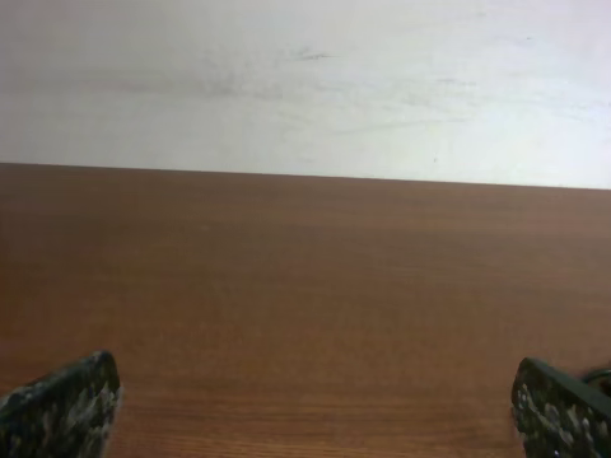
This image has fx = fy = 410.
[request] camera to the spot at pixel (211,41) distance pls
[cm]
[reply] 55.0 centimetres
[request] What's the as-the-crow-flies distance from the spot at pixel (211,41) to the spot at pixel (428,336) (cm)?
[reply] 45.7 centimetres
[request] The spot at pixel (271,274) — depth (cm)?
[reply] 41.8 centimetres
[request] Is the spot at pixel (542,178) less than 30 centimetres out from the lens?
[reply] No
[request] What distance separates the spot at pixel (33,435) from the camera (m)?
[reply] 0.068 metres
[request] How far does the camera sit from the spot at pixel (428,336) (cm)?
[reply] 34.2 centimetres
